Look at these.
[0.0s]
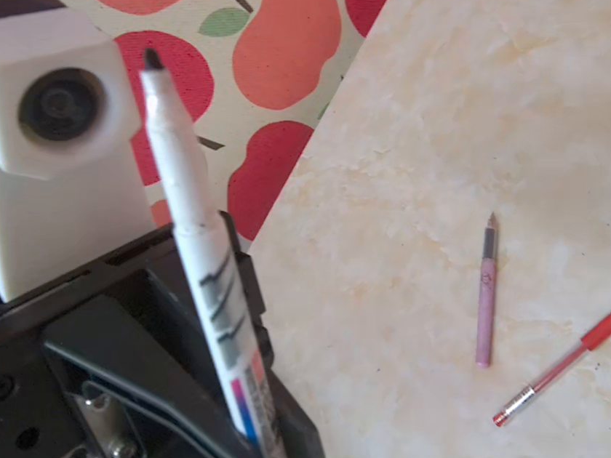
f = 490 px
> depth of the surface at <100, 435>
The depth of the surface at <100, 435> is 166 millimetres.
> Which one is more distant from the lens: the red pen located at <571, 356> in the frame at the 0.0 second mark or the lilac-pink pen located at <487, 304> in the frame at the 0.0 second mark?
Out of the red pen located at <571, 356> in the frame at the 0.0 second mark and the lilac-pink pen located at <487, 304> in the frame at the 0.0 second mark, the one further from the camera is the lilac-pink pen.
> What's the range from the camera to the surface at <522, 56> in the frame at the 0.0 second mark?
Looking through the camera, the surface at <522, 56> in the frame at the 0.0 second mark is about 443 millimetres away.
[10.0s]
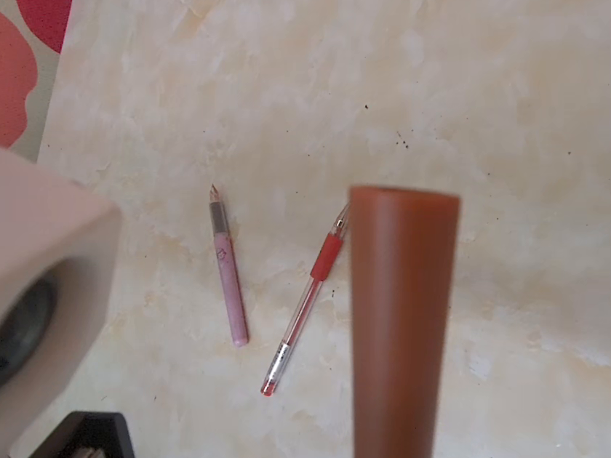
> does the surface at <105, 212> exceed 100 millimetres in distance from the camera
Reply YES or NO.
NO
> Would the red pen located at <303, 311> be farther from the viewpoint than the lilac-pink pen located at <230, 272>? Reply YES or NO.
NO
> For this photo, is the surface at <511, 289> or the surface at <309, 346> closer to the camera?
Of the surface at <309, 346> and the surface at <511, 289>, the one nearer the lens is the surface at <511, 289>.
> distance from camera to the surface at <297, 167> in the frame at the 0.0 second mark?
The photo places the surface at <297, 167> in the frame at the 0.0 second mark at a depth of 686 millimetres.
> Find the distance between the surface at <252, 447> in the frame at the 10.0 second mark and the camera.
The camera is separated from the surface at <252, 447> in the frame at the 10.0 second mark by 348 millimetres.
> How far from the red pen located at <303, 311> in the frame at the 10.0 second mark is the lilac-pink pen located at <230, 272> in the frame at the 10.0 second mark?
The distance of the lilac-pink pen located at <230, 272> in the frame at the 10.0 second mark from the red pen located at <303, 311> in the frame at the 10.0 second mark is about 78 millimetres.
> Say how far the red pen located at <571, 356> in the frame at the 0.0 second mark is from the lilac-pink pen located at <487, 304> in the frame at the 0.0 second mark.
Measured point to point, the red pen located at <571, 356> in the frame at the 0.0 second mark and the lilac-pink pen located at <487, 304> in the frame at the 0.0 second mark are 77 millimetres apart.
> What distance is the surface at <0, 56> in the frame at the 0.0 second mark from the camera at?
The distance from the camera to the surface at <0, 56> in the frame at the 0.0 second mark is 121 millimetres.
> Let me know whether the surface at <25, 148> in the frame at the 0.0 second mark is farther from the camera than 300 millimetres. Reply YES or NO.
NO
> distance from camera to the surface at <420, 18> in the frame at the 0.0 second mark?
Along the camera's viewing axis, the surface at <420, 18> in the frame at the 0.0 second mark is 587 millimetres out.
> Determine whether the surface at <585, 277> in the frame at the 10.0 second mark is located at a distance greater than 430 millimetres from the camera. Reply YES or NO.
NO
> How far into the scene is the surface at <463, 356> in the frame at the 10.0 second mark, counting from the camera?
The depth of the surface at <463, 356> in the frame at the 10.0 second mark is 255 millimetres.
